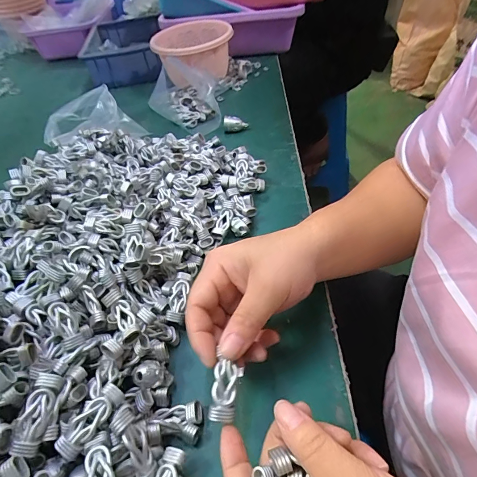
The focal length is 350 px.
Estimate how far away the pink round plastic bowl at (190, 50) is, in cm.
63.3
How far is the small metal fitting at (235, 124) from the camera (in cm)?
53.6
